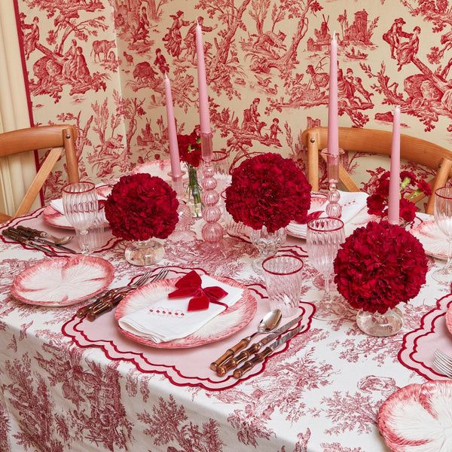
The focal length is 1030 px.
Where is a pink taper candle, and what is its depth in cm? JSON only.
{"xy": [334, 101], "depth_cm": 212.1}
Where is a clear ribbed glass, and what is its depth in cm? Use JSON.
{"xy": [324, 255], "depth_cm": 200.9}
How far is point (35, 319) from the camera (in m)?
2.053
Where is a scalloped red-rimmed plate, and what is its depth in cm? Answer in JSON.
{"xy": [205, 332], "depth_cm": 193.9}
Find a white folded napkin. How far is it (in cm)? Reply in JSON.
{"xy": [172, 320], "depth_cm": 197.6}
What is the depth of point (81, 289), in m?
2.142
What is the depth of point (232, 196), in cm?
212.7
